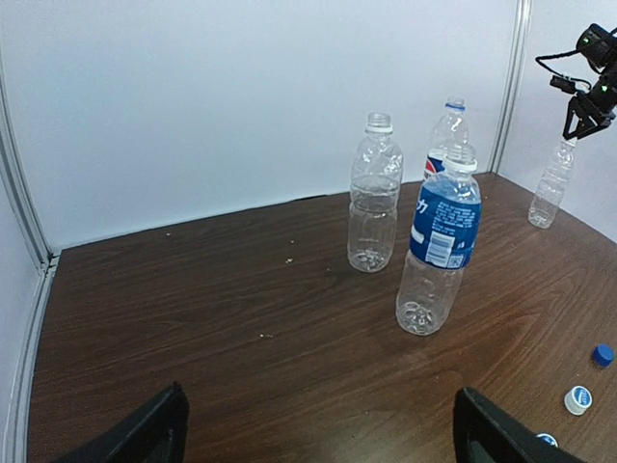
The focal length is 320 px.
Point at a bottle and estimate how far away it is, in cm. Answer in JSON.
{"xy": [378, 164], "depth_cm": 36.0}
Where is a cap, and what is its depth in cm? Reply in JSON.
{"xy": [576, 400], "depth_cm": 23.8}
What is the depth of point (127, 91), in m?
0.410
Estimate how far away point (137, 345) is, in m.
0.307
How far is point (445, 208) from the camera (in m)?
0.264
